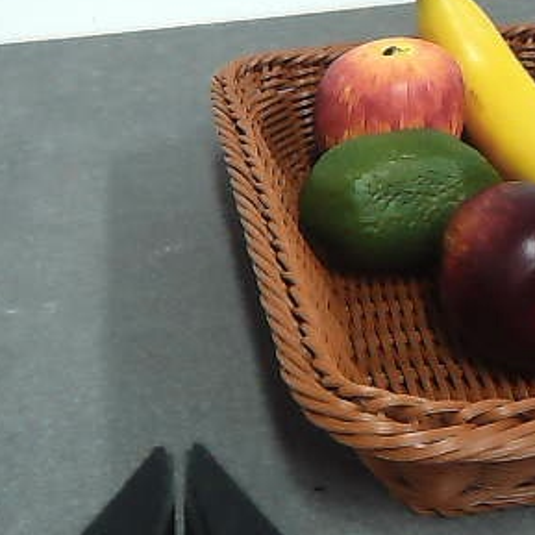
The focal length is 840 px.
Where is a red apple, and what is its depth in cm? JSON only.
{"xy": [391, 84], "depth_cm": 36.6}
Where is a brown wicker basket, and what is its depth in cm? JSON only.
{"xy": [460, 435], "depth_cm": 20.4}
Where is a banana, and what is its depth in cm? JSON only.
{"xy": [519, 128], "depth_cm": 36.4}
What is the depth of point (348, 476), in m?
0.272
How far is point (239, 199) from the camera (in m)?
0.314
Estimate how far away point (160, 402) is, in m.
0.309
